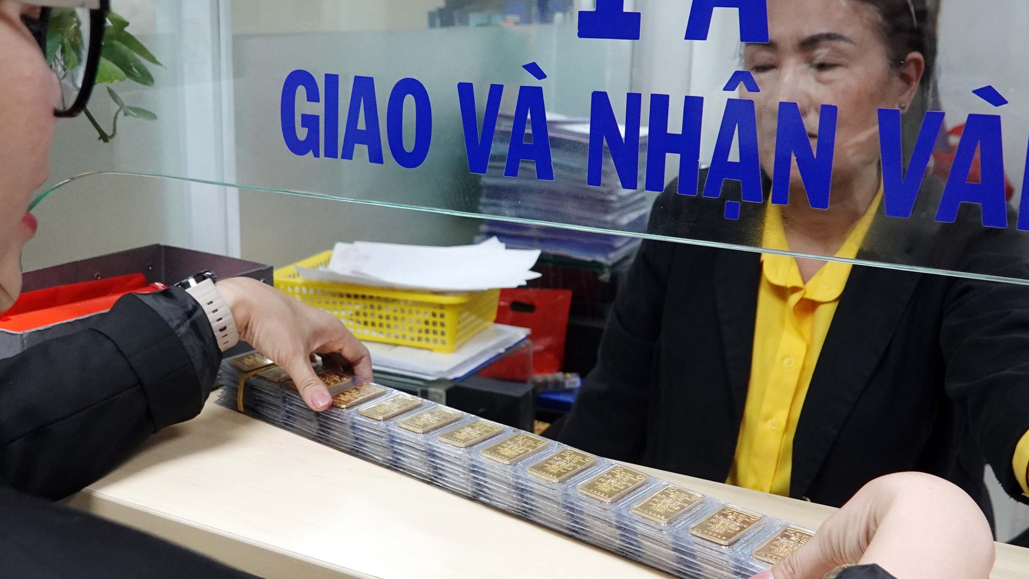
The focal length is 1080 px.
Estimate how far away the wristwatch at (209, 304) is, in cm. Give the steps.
Edges: (188, 276), (235, 345)
Physical size ≈ 6.6 cm
Apparent size = √((235 - 188)² + (345 - 276)²) = 83 px
Distance from the camera = focal length · physical size / apparent size = 1080 · 6.6 / 83 = 85.9 cm
